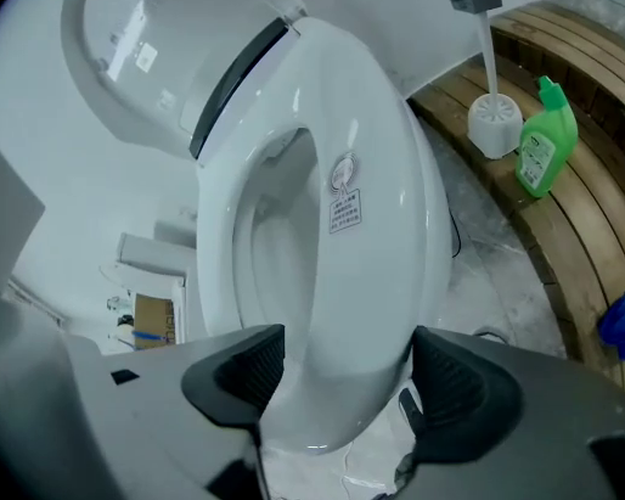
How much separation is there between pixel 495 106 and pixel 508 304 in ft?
1.431

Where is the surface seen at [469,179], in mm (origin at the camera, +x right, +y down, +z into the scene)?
(421, -189, 367)

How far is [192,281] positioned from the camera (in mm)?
817

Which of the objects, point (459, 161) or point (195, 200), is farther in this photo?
point (195, 200)

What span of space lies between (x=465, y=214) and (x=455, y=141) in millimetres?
200

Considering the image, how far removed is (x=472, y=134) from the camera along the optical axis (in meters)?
0.265

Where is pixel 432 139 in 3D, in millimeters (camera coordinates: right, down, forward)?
(379, -360, 457)

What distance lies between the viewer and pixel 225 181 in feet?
0.983

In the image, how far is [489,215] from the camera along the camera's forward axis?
0.326 m

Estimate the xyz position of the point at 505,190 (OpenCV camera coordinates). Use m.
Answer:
(0.386, -0.117, 0.240)

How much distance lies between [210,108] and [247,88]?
0.088m

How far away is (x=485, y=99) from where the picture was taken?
0.653 ft

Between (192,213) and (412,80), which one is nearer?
(412,80)

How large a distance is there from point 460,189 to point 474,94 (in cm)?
28.1

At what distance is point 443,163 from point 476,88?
25.0cm

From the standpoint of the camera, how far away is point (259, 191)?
342 mm

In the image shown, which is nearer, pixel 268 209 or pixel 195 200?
pixel 268 209

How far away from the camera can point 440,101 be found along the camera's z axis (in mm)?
353

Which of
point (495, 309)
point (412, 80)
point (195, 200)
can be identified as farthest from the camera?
point (195, 200)

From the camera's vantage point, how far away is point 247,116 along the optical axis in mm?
247

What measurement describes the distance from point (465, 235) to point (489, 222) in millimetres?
72

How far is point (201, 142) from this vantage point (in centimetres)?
30.2

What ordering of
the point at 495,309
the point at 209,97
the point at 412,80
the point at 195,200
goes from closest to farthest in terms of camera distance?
the point at 209,97, the point at 495,309, the point at 412,80, the point at 195,200
